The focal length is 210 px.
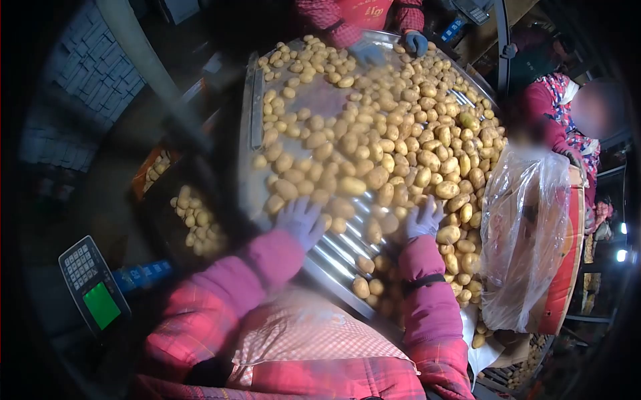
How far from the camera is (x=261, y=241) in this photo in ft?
1.177

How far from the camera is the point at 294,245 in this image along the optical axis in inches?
15.58

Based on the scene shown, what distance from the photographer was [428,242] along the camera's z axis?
1.262ft

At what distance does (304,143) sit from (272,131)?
0.090 meters

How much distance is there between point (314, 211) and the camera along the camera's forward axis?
437mm

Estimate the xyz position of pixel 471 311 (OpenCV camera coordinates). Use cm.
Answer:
(43.9, 34.5, 44.4)

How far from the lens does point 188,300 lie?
216mm

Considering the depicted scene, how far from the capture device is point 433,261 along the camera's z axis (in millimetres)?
357

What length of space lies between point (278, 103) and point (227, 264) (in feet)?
1.408

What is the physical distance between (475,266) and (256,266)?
48.0cm

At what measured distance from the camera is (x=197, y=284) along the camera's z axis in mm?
245

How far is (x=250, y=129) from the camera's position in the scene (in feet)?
1.571

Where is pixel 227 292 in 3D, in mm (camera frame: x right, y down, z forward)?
(-160, 149, 276)

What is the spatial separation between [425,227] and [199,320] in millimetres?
451

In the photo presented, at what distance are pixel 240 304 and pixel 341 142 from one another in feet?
1.426

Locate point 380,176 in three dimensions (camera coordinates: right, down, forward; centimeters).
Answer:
(12.8, -5.5, 48.7)

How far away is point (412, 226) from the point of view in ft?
1.411
